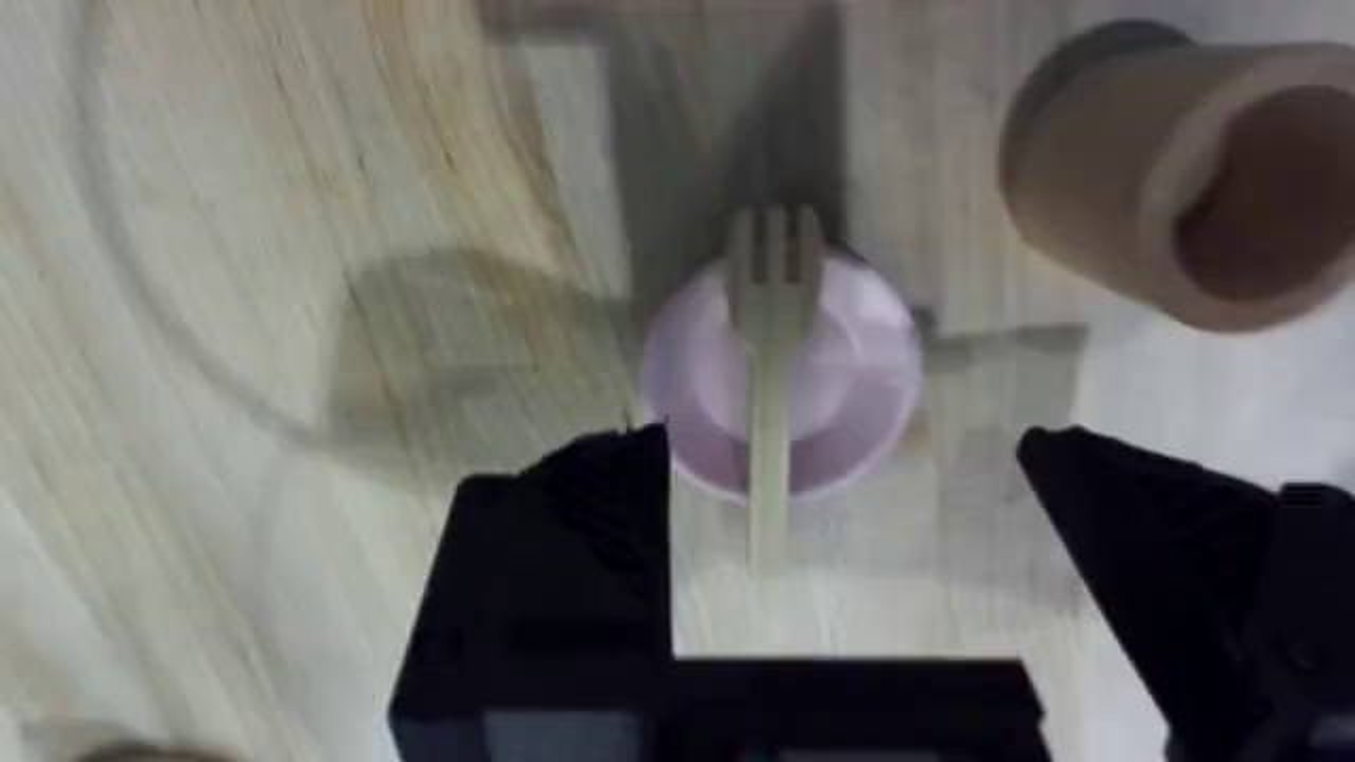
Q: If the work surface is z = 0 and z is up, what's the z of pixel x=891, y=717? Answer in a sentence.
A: Relative to the work surface, the height of pixel x=891, y=717 is 15.1 cm.
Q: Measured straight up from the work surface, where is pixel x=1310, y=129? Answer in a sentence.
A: Pixel x=1310, y=129 is 4.1 cm above the work surface.
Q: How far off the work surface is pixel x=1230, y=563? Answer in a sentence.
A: Measured up from the work surface, pixel x=1230, y=563 is at 11.6 cm.
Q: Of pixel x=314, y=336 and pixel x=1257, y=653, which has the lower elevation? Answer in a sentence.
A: Of pixel x=314, y=336 and pixel x=1257, y=653, pixel x=314, y=336 is lower.
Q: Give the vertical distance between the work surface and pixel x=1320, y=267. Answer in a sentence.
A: Relative to the work surface, the height of pixel x=1320, y=267 is 5.5 cm.
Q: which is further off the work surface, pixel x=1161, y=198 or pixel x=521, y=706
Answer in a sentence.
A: The one that's higher is pixel x=521, y=706.
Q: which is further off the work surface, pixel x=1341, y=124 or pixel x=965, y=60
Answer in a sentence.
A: The one that's higher is pixel x=1341, y=124.
